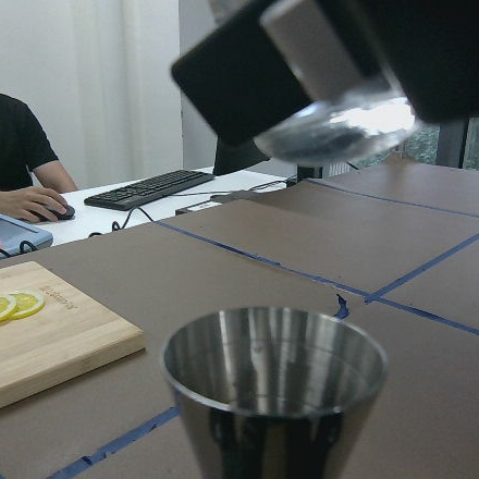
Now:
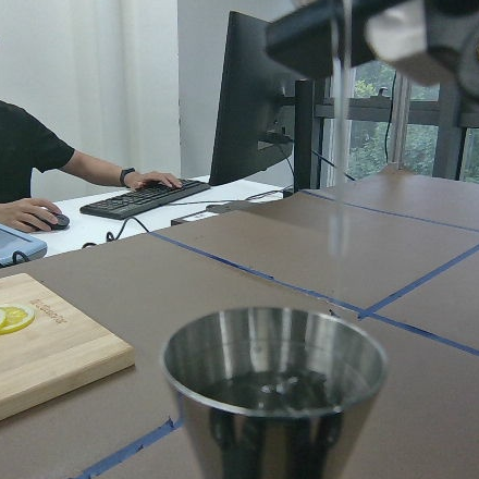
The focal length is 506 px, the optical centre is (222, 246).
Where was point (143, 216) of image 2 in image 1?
[147, 206]
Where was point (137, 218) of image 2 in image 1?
[142, 208]
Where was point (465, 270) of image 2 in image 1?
[470, 255]
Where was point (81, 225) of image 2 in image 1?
[86, 216]
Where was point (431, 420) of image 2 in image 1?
[440, 399]
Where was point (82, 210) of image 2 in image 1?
[86, 202]
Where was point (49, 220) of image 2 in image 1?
[56, 209]
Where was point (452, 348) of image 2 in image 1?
[459, 331]
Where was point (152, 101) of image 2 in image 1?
[154, 93]
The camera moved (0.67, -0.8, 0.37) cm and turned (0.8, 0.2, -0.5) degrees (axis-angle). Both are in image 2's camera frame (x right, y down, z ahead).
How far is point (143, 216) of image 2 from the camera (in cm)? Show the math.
Same point in image 1: (147, 206)
Lens distortion: small
Corrected for the turn = (147, 206) rotated by (-0.8, -0.2, 0.5) degrees = (146, 212)
Parallax in y = 212 − 216 = -4 px, too small to triangulate
Depth by eye ≈ 130.4 cm
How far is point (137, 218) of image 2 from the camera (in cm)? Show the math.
Same point in image 1: (142, 208)
Lens distortion: small
Corrected for the turn = (142, 208) rotated by (-0.8, -0.2, 0.5) degrees = (141, 214)
Parallax in x = 141 − 137 = 4 px, too small to triangulate
Depth by eye ≈ 127.7 cm
